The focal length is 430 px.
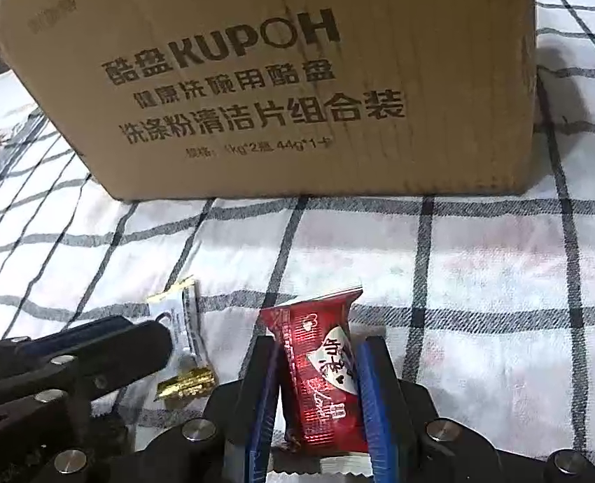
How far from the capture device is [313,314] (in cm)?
12.6

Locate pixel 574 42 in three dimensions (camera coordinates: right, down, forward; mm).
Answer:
(181, -131, 219)

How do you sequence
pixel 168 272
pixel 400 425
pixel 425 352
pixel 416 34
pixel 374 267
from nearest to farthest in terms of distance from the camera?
1. pixel 400 425
2. pixel 416 34
3. pixel 425 352
4. pixel 374 267
5. pixel 168 272

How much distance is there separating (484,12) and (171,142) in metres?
0.144

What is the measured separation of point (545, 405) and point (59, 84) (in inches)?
9.38

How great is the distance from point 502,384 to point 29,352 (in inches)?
6.40

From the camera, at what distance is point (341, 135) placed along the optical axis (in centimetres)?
16.3

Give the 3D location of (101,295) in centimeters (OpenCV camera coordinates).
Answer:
(-10.4, 2.9, 21.2)

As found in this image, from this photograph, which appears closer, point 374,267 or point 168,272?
point 374,267

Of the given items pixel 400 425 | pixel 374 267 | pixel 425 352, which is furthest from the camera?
pixel 374 267

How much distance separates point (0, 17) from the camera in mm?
141

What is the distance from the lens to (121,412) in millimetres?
164

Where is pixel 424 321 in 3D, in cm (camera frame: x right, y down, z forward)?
(4.5, 2.9, 14.9)

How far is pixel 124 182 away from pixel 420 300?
0.569 ft

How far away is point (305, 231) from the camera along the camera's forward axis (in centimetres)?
19.3

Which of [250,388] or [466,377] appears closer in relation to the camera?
[250,388]

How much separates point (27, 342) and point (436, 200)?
0.174 m

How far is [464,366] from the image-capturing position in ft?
0.438

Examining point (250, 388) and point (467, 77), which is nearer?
point (250, 388)

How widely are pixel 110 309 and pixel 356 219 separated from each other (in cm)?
12.9

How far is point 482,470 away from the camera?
65 millimetres

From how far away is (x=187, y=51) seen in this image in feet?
0.473

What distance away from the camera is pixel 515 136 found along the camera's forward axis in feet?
0.459
